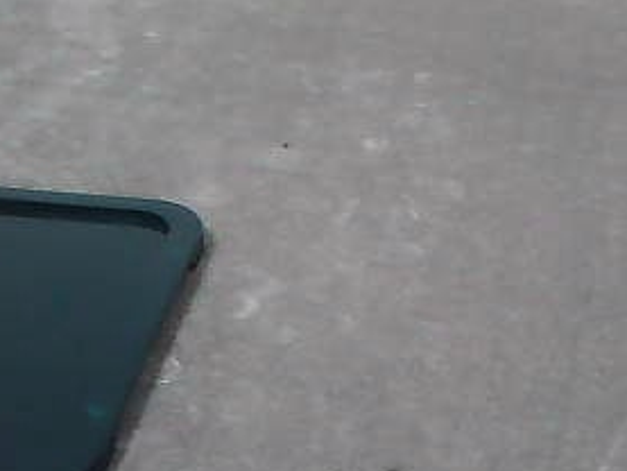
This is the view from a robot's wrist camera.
please estimate depth for the surface at (139, 460)
I'd estimate 11.4 inches.
What's the depth to the surface at (530, 155)?
Around 18.2 inches.
What distance separates the surface at (295, 327) from the camera?
It's about 13.6 inches away.
How far does the surface at (232, 23) lie from the point of view of this shot?
I'd say 23.4 inches.
Can you tell how far the surface at (392, 134) is from the camera?
Roughly 18.7 inches from the viewpoint.
What depth would a depth sensor at the camera report for the surface at (367, 234)?
Estimated at 15.7 inches.
Could you estimate how far the surface at (548, 103) is from the camera?
I'd estimate 20.2 inches.
